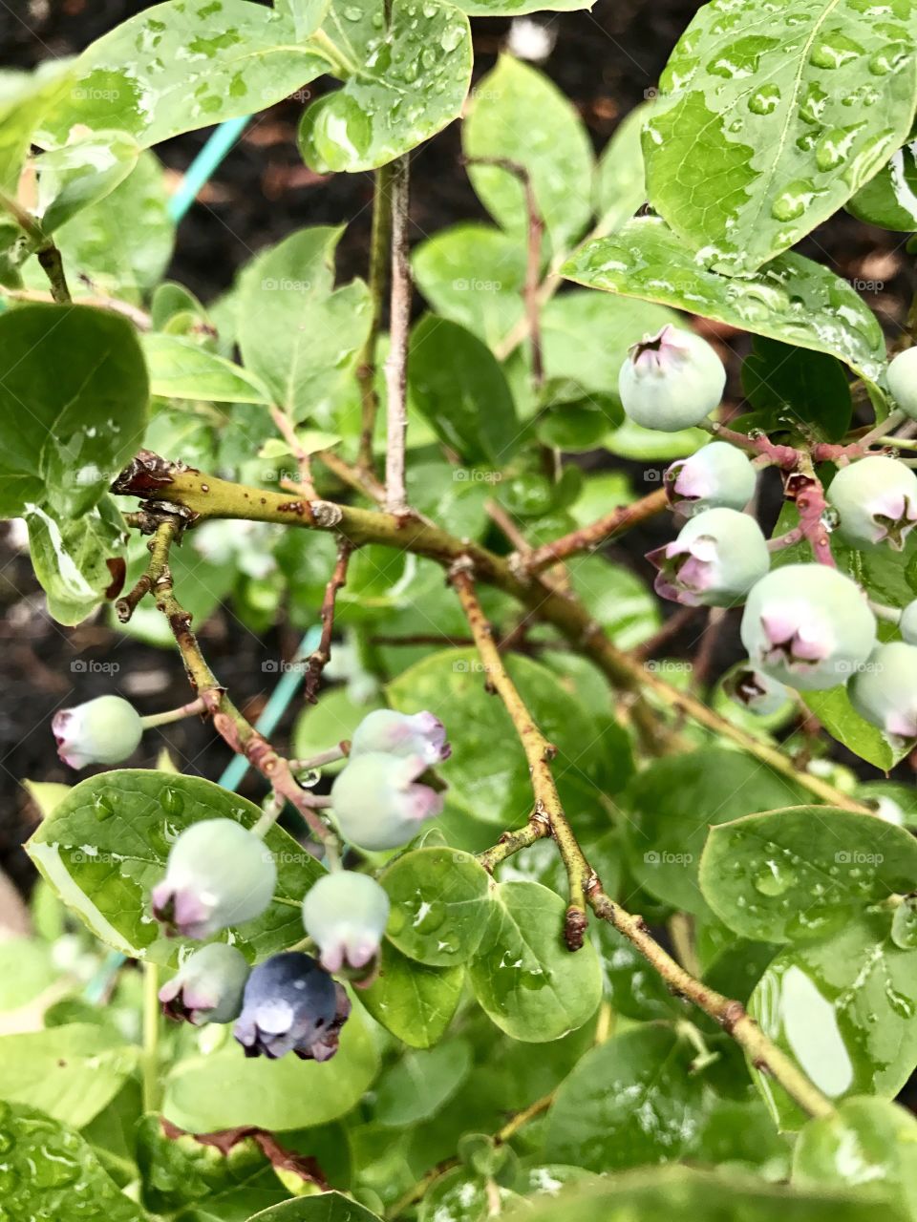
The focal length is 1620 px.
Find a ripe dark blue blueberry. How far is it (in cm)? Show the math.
Position in the image: (291, 1009)
Opposite edges: (232, 1030), (345, 991)
Size in the image = sqrt((345 - 232)^2 + (1030 - 991)^2) = 120 px
Actual size ≈ 1.0 cm
Depth = focal length * actual size / size in the image = 1620 * 1.0 / 120 = 13.5 cm
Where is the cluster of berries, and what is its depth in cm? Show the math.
Position in the image: (330, 904)
Opposite edges: (199, 1024), (431, 714)
Size in the image = sqrt((431 - 199)^2 + (1024 - 714)^2) = 387 px
Actual size ≈ 3.3 cm
Depth = focal length * actual size / size in the image = 1620 * 3.3 / 387 = 13.8 cm
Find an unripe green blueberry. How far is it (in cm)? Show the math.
Position in the image: (807, 626)
Opposite edges: (745, 605), (872, 648)
Size in the image = sqrt((872 - 745)^2 + (648 - 605)^2) = 134 px
Actual size ≈ 1.1 cm
Depth = focal length * actual size / size in the image = 1620 * 1.1 / 134 = 13.3 cm
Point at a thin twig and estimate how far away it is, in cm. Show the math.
Position in the image: (533, 755)
Opposite edges: (459, 561), (581, 942)
Size in the image = sqrt((581 - 459)^2 + (942 - 561)^2) = 400 px
Actual size ≈ 4.0 cm
Depth = focal length * actual size / size in the image = 1620 * 4.0 / 400 = 16.2 cm
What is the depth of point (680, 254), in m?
0.154
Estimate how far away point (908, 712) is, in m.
0.140
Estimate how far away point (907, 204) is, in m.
0.164
